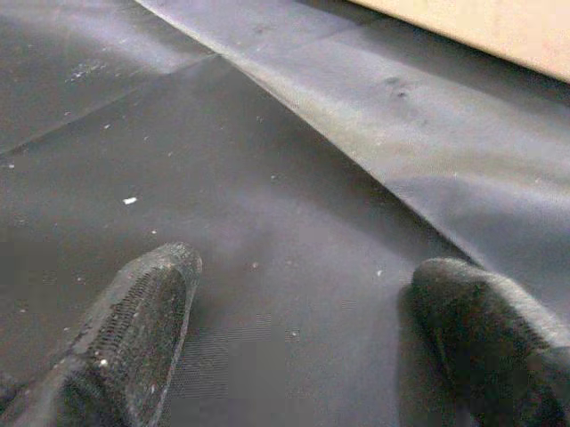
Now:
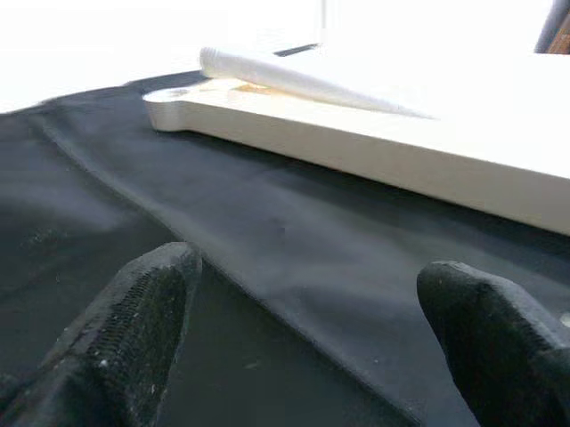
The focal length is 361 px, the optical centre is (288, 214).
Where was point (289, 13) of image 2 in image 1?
out of view
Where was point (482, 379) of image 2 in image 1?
on the gripper
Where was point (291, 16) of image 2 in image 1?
out of view
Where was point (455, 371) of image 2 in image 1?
on the gripper
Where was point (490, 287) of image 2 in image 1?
on the gripper
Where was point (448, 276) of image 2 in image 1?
on the gripper
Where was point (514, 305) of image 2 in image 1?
on the gripper
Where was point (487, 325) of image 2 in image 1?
on the gripper
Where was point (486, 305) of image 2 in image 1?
on the gripper
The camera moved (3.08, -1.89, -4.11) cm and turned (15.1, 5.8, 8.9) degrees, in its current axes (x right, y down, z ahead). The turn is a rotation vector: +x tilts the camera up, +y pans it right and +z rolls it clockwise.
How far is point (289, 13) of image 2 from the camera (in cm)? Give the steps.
Match in image 1: out of view, so can't triangulate
Estimated depth ≈ 86.7 cm
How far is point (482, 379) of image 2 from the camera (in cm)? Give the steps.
Match in image 1: it moves with the camera, so can't triangulate
Estimated depth ≈ 7.4 cm
